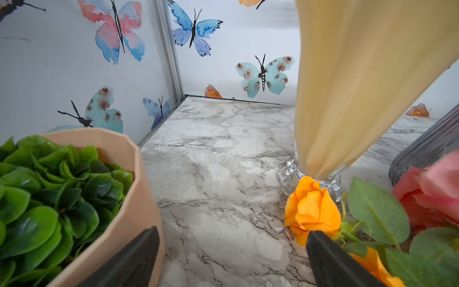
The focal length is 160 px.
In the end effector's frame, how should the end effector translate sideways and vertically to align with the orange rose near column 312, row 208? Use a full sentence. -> Aligning the claw with the orange rose near column 312, row 208 in the tool frame takes 0.084 metres right and 0.042 metres down.
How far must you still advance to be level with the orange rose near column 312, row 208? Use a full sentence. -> The approach-axis offset between the TCP and the orange rose near column 312, row 208 is 0.060 metres.
